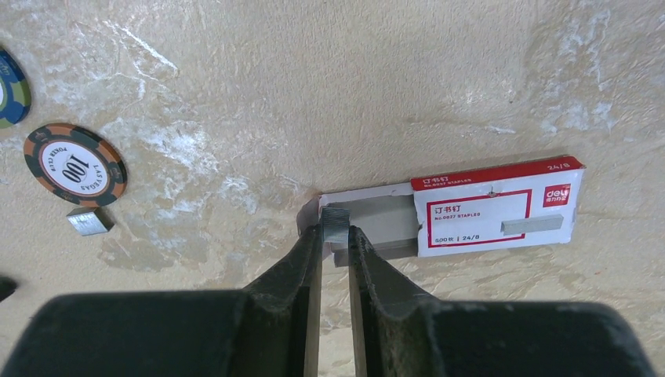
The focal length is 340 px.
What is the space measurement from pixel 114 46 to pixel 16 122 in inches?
2.17

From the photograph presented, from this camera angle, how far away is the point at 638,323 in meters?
0.205

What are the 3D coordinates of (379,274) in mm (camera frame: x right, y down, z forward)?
(11, 22, 92)

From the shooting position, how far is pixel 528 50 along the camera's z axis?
0.391 feet

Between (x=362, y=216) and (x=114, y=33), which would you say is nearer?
(x=114, y=33)

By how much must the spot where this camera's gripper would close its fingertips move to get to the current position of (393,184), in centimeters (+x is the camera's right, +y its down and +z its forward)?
(2.6, -3.0, 0.2)

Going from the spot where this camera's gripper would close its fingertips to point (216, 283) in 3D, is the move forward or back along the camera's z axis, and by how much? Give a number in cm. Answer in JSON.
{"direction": "forward", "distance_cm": 4.0}

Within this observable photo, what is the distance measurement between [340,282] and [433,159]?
3.36 inches

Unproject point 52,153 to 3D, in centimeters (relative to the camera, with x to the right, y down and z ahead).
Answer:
(-11.9, -1.7, 14.1)

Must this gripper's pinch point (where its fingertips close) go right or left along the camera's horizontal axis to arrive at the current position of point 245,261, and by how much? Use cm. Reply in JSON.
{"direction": "left", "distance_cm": 4.7}

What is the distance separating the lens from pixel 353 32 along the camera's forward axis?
0.383ft

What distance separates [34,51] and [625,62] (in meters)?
0.212

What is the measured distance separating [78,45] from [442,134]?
139 mm

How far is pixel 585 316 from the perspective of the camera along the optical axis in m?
0.032

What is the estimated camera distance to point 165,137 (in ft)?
0.457

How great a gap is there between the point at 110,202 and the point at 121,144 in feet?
0.101

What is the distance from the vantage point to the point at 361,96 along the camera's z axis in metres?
0.129

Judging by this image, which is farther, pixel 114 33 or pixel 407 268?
pixel 407 268

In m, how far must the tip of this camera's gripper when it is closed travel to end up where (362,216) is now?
0.020

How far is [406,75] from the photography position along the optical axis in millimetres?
125

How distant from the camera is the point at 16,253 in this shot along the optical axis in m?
0.177

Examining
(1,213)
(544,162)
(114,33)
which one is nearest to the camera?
(114,33)

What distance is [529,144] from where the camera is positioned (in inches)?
5.48

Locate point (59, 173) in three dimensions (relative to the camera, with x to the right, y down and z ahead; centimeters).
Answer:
(-12.1, -0.9, 14.6)

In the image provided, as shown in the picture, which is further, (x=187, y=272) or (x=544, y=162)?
(x=187, y=272)

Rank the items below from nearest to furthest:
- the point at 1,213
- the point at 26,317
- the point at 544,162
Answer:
the point at 544,162 < the point at 1,213 < the point at 26,317

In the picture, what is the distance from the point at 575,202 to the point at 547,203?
0.47 inches
